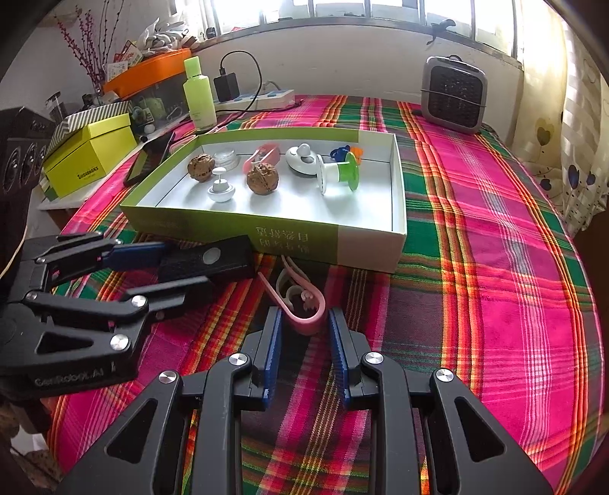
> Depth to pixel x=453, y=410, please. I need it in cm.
Maybe 4.8 cm.
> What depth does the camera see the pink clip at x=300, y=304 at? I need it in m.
About 0.134 m.
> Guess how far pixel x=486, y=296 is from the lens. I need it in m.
0.121 m or so.
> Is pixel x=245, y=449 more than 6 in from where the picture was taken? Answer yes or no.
No
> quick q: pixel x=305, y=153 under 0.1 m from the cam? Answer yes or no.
No
